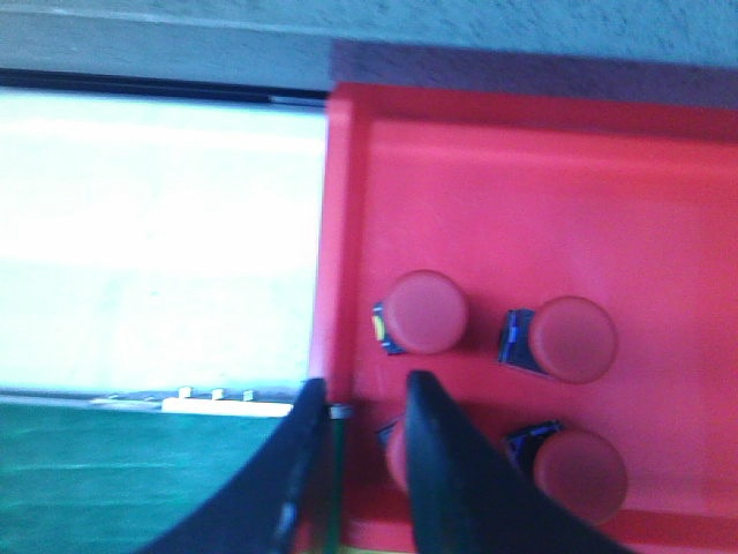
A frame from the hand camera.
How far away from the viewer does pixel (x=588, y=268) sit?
32.9 centimetres.
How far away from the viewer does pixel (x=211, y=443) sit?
26.0 centimetres.
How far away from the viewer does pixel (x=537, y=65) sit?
26.4 centimetres.
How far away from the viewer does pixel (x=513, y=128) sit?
34.1 centimetres.
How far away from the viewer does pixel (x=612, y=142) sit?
34.2 centimetres.
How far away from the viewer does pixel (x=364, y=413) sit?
31.1 centimetres.
